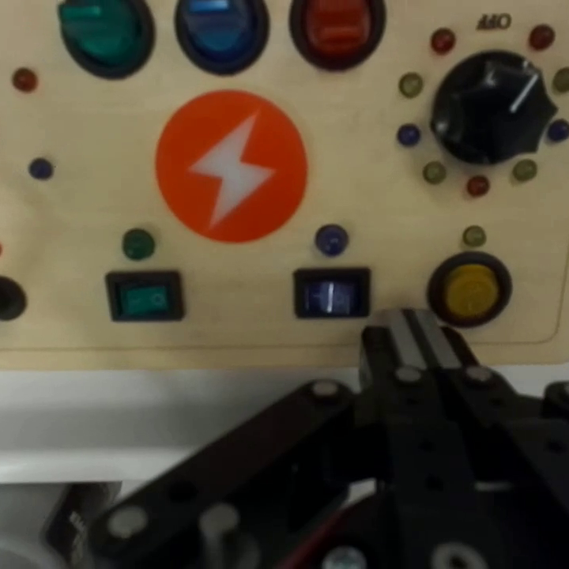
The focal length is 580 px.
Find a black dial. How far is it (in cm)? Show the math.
Position in the image: (491, 108)
Edge pixels: (473, 56), (508, 158)
Apparent size = √((508 - 473)² + (158 - 56)²) = 108 px
Real size ≈ 2.4 cm
Depth = focal length × real size / apparent size = 580 × 2.4 / 108 = 12.9 cm
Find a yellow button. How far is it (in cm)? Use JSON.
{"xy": [469, 290], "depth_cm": 15.4}
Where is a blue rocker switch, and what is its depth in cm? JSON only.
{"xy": [333, 294], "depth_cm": 15.9}
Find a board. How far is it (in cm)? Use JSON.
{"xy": [235, 335], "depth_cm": 16.8}
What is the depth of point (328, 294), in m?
0.159
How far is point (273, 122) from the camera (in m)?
0.144
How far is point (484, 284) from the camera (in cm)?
15.3
